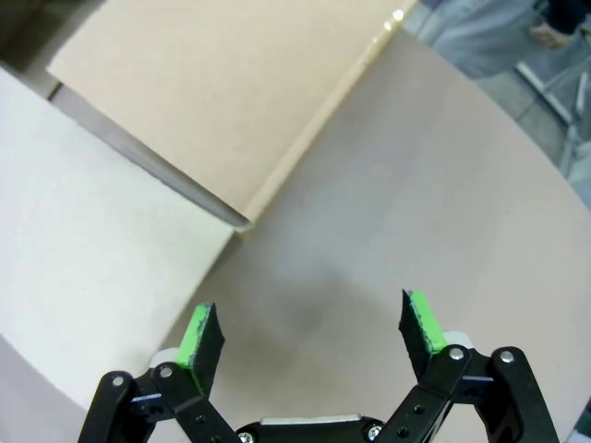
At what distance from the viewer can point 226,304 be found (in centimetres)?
22.0

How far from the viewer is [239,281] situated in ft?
0.728

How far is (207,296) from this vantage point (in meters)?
0.221

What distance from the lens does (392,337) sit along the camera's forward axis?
0.217 metres

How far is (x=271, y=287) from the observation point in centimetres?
22.1

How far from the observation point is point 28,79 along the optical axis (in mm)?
254

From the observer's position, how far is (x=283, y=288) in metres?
0.221

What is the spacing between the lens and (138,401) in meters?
0.088
